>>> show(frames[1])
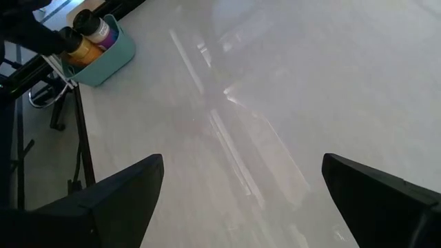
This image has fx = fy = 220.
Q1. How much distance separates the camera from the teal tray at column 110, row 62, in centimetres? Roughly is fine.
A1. Somewhere near 47 cm.

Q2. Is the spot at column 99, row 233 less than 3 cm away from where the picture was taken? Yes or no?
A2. No.

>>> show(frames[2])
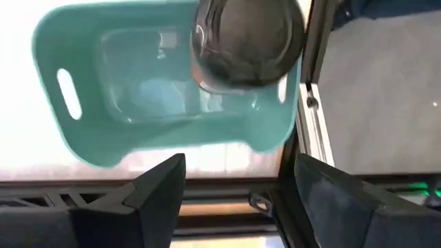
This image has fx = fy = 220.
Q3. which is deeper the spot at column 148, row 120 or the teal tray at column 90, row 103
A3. The spot at column 148, row 120 is deeper.

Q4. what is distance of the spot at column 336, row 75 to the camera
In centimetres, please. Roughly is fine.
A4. 70 cm from the camera.

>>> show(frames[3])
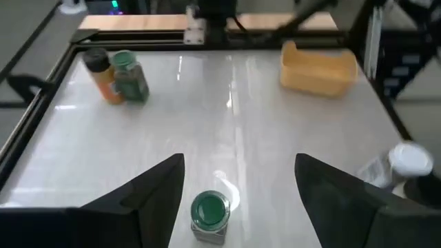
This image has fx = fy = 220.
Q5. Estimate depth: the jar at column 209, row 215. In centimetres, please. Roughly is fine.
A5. The jar at column 209, row 215 sits about 24 cm away.

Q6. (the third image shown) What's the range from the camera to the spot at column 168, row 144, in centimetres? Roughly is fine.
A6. 42 cm from the camera.

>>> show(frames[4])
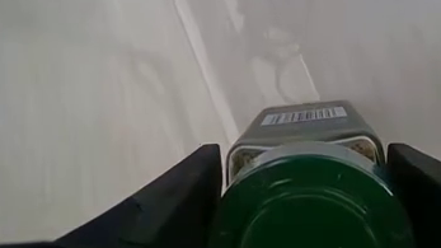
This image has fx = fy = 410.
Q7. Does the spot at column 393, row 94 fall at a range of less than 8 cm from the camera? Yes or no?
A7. No.

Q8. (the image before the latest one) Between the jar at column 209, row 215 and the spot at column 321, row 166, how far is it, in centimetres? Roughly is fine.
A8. Best guess: 18 cm.

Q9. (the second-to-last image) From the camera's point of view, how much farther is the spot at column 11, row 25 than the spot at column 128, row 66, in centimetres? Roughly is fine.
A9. Roughly 183 cm.

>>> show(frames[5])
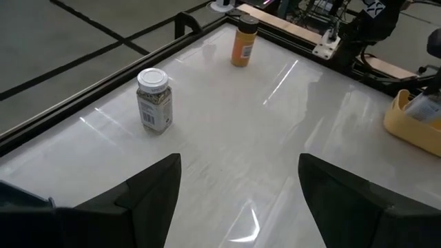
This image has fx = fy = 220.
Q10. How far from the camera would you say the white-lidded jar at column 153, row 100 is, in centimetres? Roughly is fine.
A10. Its depth is about 33 cm.

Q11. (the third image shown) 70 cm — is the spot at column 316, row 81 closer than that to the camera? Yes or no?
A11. Yes.

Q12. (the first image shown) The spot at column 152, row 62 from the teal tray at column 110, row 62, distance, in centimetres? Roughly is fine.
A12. ~9 cm

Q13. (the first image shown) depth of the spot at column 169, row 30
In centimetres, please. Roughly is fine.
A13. The depth is 49 cm.

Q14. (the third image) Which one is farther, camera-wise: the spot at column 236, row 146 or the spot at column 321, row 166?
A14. I think the spot at column 236, row 146.

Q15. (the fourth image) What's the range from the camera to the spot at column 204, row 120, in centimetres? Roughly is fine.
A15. Looks like 22 cm.

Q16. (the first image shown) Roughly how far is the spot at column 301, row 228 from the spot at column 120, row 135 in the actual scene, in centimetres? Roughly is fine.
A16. Roughly 36 cm in a straight line.

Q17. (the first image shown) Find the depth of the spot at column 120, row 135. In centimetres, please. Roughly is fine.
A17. It's roughly 44 cm from the lens.

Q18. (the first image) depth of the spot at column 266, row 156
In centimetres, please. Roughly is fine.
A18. Maybe 33 cm.

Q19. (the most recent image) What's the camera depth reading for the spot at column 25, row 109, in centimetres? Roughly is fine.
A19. 145 cm or so.

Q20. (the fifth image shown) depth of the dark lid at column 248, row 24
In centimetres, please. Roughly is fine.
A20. Depth: 49 cm.

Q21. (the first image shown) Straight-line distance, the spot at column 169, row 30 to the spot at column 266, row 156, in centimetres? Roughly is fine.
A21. Estimated: 35 cm.

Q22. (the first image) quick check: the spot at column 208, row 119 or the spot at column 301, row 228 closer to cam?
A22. It's the spot at column 301, row 228.

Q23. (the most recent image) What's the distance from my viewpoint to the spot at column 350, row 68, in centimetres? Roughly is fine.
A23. That's 60 cm.

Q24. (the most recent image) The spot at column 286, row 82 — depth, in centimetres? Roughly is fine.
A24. Depth: 55 cm.

